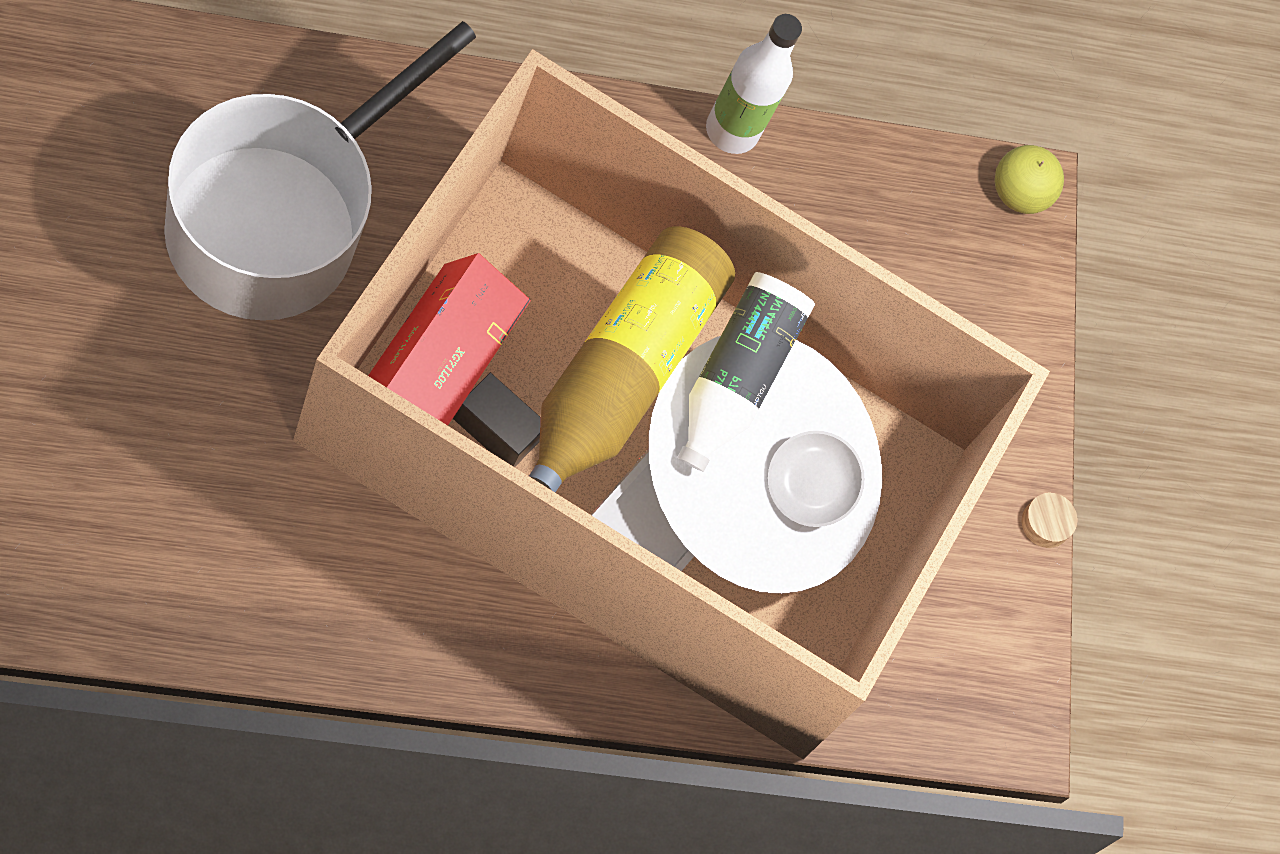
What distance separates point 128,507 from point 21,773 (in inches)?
11.22

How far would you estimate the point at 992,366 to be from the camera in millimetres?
2912

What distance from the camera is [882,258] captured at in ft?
10.322

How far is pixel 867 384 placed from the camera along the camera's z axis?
3.075 metres

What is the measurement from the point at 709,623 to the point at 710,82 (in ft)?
4.556

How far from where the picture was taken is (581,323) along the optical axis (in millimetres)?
3042

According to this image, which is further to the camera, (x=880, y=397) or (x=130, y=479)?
(x=880, y=397)

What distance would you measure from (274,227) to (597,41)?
1069 millimetres

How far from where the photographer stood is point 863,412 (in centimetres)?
298.7

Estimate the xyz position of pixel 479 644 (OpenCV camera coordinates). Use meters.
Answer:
(-0.158, 0.215, 2.900)

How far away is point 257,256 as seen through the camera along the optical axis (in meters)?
2.991

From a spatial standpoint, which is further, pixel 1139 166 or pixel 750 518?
pixel 1139 166

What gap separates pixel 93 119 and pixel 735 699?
0.884 meters

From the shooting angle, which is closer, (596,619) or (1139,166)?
(596,619)

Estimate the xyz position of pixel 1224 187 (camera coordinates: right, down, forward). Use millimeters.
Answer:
(816, -334, 4104)

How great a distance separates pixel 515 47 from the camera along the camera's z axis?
12.952ft

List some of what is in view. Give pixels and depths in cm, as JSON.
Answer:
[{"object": "bottle", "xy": [754, 88], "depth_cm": 302.2}, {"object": "box", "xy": [451, 336], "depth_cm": 291.4}]

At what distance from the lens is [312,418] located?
112.53 inches
